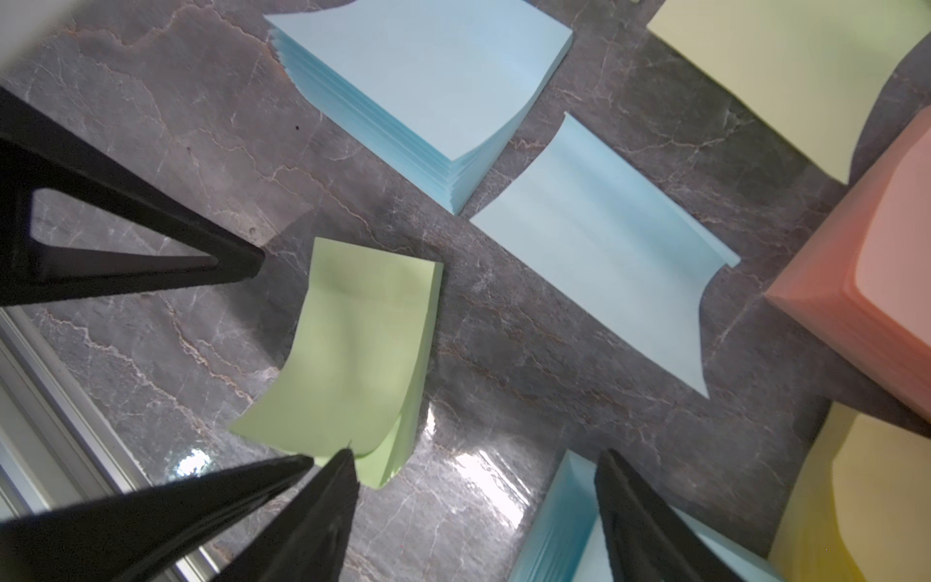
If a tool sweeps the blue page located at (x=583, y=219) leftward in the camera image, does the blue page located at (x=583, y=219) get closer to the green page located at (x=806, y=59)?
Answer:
no
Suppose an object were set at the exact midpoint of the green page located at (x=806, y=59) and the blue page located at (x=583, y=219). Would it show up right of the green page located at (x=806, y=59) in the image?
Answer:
no
